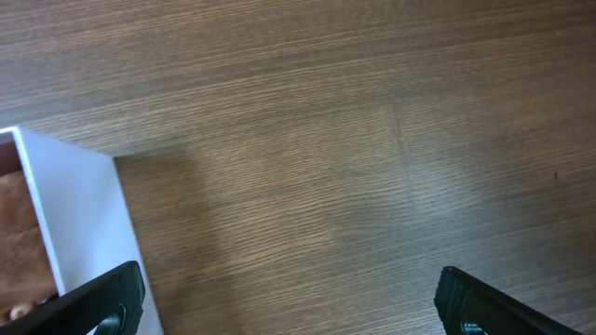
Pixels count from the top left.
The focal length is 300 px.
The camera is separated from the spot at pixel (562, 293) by 0.254 m.
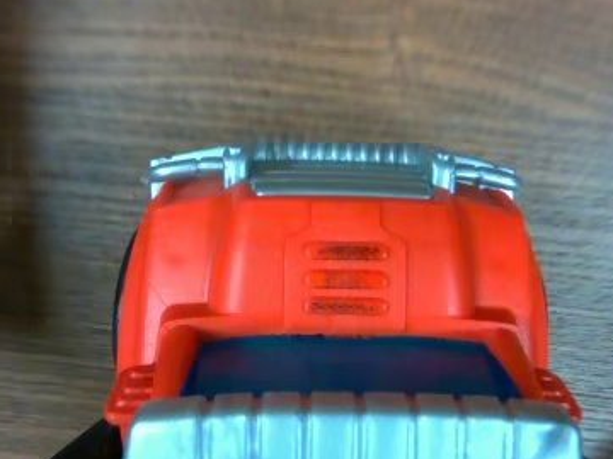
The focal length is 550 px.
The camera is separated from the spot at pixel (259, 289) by 0.063 m.
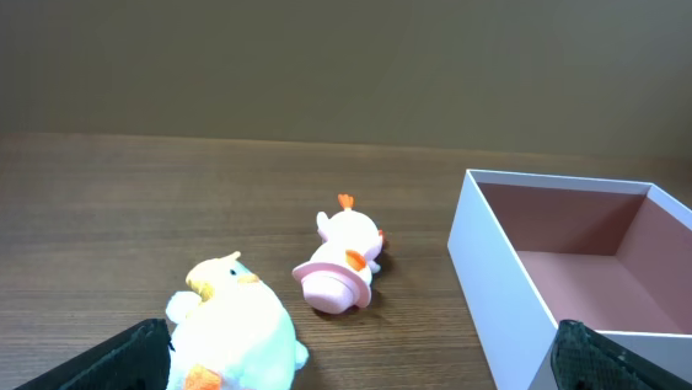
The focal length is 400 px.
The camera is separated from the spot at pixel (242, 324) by 0.225 m.
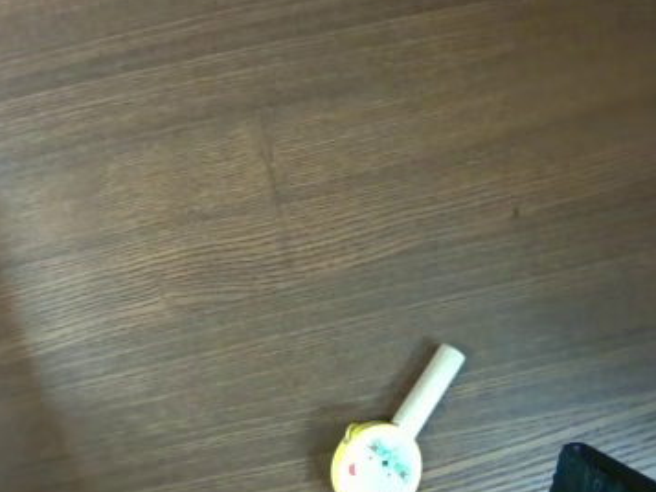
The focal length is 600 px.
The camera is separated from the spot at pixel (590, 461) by 0.088 m.
